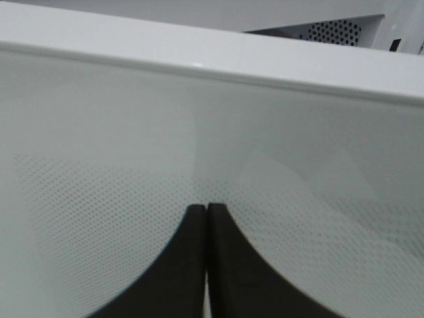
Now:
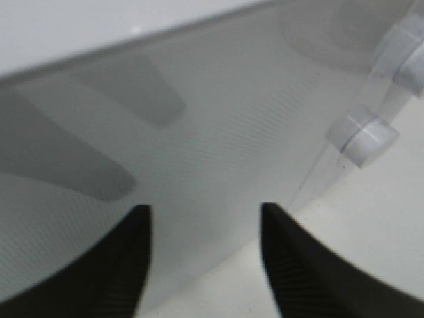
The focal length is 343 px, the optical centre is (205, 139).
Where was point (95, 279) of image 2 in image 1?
on the gripper
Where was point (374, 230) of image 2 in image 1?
out of view
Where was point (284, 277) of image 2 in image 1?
on the gripper
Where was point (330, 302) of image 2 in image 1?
on the gripper
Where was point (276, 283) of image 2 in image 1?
on the gripper
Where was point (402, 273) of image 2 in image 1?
out of view
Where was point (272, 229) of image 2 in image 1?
on the gripper
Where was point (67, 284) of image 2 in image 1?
on the gripper
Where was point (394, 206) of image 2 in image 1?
out of view
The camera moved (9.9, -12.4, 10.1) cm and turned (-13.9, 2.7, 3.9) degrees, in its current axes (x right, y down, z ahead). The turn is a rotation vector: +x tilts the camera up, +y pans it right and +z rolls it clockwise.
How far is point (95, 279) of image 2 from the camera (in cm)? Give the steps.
Same point in image 1: it moves with the camera, so can't triangulate
Depth by eye ≈ 7.4 cm
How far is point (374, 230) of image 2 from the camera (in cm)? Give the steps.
Same point in image 1: out of view, so can't triangulate
Depth by eye ≈ 34.7 cm
